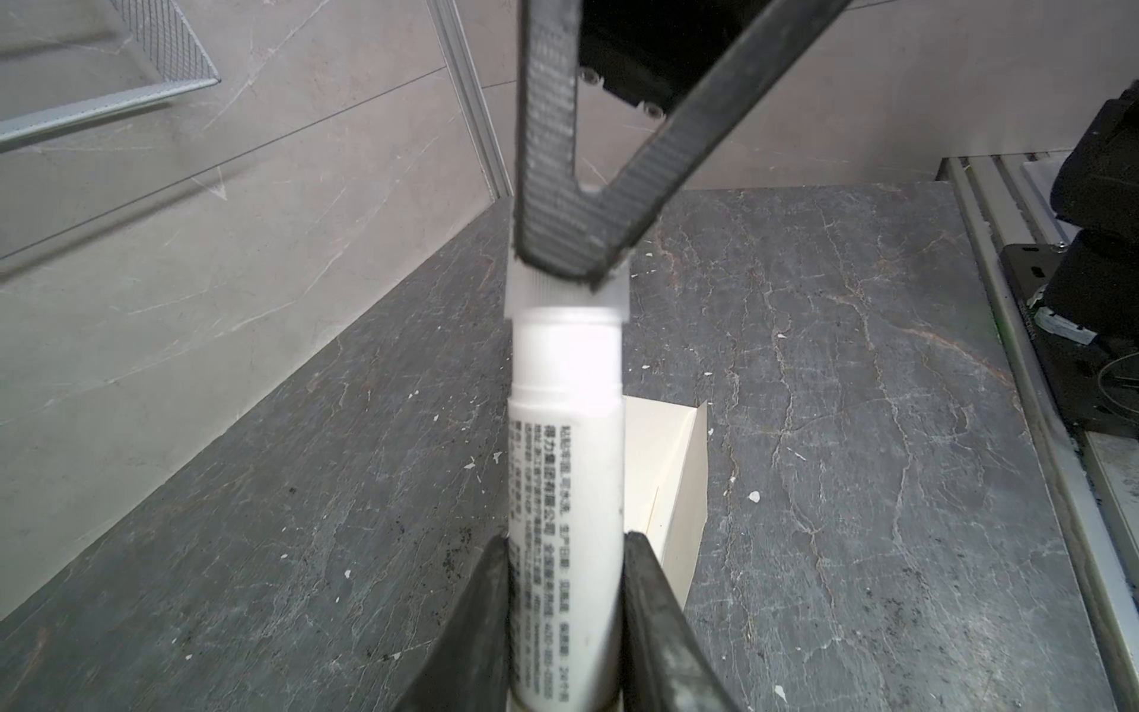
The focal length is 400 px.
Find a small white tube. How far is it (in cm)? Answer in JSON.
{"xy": [567, 401], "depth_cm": 7.4}
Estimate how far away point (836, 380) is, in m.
0.32
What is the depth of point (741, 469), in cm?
28.5
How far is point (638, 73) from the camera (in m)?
0.11
